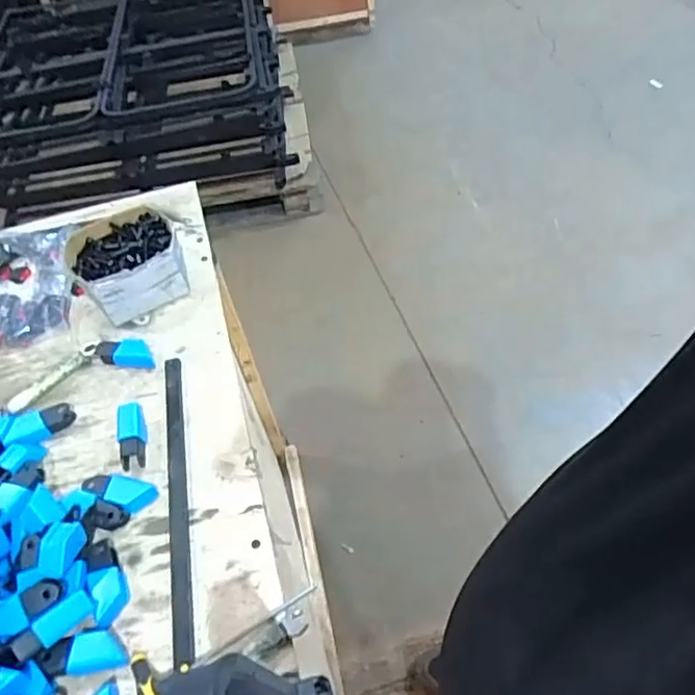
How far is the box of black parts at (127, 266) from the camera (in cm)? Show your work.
Opposite edges: (74, 284), (182, 248)
Real size ≈ 17.4 cm
Apparent size = √((182 − 74)² + (284 − 248)²) = 114 px
Focal length ≈ 620 px
Distance from the camera = focal length × real size / apparent size = 620 × 17.4 / 114 = 94.6 cm
